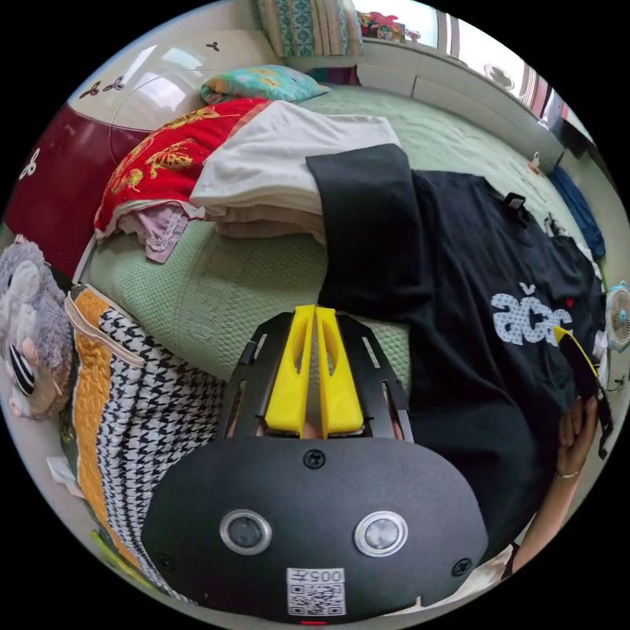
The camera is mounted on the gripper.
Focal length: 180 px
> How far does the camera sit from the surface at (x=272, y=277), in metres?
0.242 metres
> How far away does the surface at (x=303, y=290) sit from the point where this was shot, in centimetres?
23.8 centimetres
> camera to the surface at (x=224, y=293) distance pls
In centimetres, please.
23.7 centimetres
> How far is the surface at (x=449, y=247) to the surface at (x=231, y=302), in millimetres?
324 millimetres
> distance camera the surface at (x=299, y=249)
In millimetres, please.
248 millimetres
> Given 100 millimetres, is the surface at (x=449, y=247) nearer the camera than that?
no
